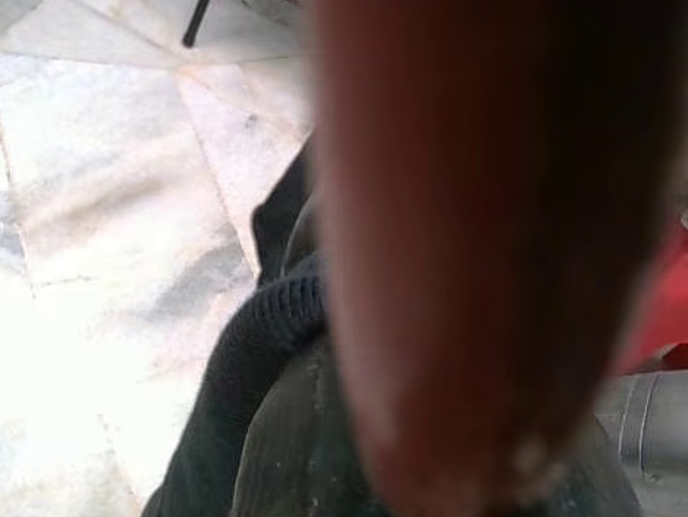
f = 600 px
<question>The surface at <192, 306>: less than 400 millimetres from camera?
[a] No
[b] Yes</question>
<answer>[a]</answer>
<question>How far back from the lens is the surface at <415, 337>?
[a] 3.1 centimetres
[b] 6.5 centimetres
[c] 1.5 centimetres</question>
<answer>[b]</answer>
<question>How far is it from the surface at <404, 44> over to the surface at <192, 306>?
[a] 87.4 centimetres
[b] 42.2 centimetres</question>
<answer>[a]</answer>
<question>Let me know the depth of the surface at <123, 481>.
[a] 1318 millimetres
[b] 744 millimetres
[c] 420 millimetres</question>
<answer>[b]</answer>
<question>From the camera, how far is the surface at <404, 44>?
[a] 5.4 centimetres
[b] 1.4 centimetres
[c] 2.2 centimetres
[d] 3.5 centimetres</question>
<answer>[a]</answer>
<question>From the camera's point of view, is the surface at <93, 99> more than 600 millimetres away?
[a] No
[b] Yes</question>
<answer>[b]</answer>
